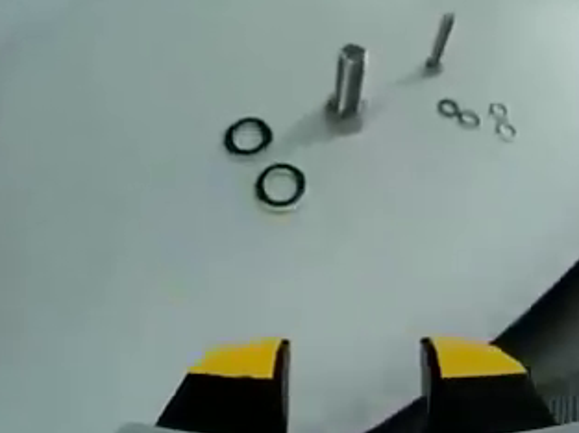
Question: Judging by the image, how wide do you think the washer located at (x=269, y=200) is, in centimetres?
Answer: ~3.5 cm.

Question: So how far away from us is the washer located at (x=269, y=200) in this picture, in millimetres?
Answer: ~260 mm.

